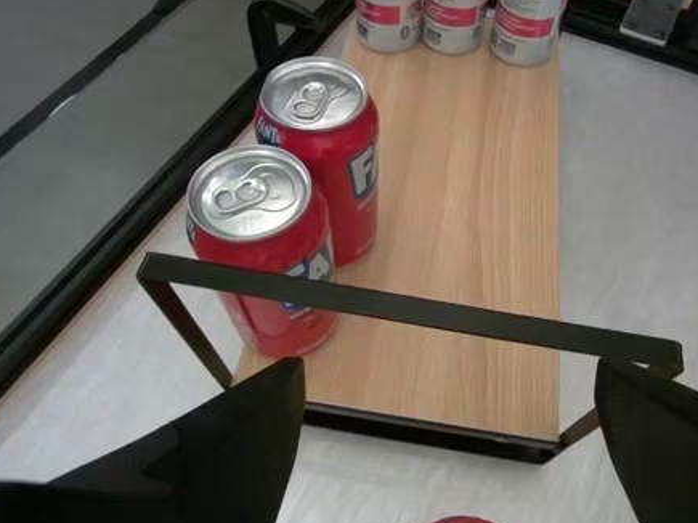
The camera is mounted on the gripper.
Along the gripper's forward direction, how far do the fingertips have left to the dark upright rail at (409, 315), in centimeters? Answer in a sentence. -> Ignoring sideways offset, the dark upright rail at (409, 315) is ahead of the fingertips along the approach axis by 7.3 cm.
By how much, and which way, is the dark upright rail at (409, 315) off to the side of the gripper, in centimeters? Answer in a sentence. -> The side offset from the fingertips to the dark upright rail at (409, 315) works out to 0.6 cm to the left.
